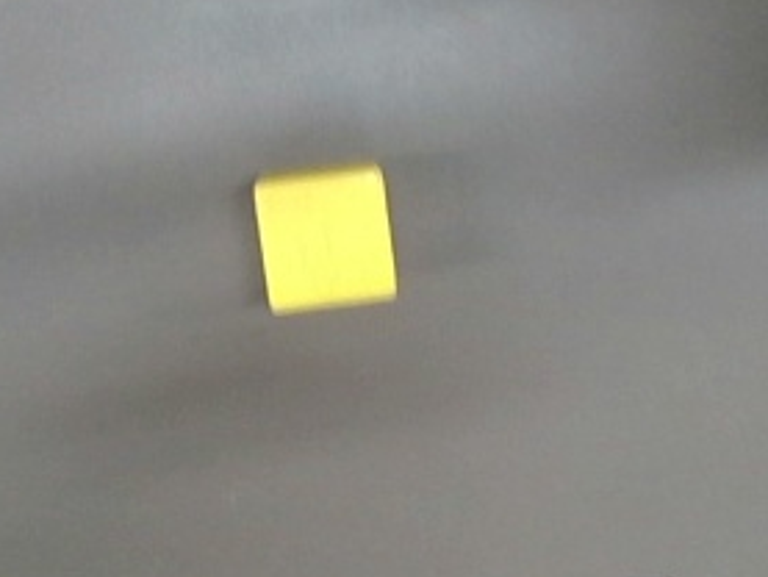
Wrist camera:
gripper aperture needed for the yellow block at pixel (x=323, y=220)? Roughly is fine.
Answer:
Roughly 5 centimetres
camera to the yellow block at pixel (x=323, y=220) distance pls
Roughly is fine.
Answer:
Roughly 41 centimetres
